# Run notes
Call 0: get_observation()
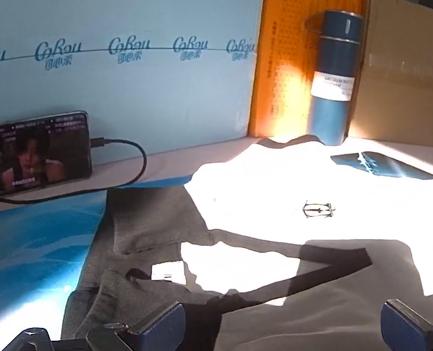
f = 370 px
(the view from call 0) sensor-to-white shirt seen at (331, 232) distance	282 mm
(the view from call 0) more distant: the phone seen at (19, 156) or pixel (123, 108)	pixel (123, 108)
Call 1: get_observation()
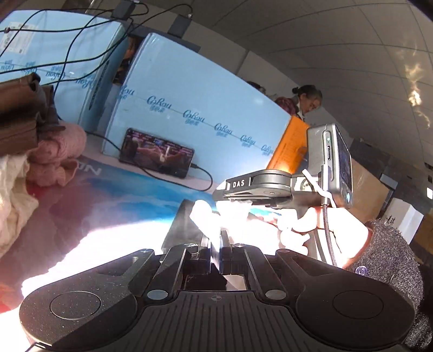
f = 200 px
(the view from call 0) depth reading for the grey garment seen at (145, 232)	264 mm
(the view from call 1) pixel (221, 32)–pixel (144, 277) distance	4253 mm
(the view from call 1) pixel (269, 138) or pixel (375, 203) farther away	pixel (375, 203)
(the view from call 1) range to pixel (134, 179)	339 mm
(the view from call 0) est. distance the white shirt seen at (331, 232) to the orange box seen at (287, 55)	361 mm
